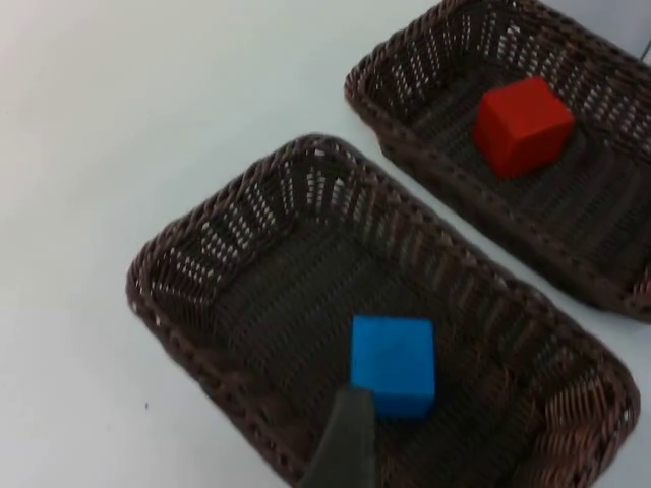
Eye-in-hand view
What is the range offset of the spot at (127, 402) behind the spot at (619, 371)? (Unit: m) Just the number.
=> 0.059
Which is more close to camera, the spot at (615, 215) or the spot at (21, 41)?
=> spot at (615, 215)
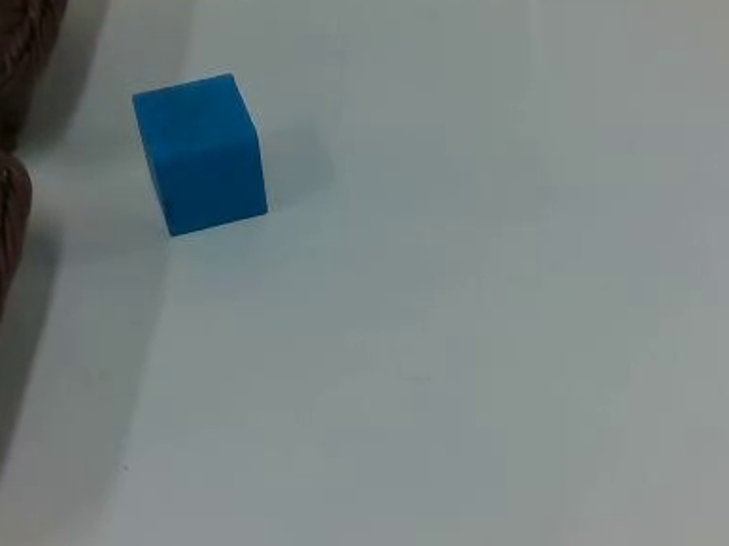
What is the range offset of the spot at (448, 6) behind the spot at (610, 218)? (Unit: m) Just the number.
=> 0.121
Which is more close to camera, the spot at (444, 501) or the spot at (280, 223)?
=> spot at (444, 501)
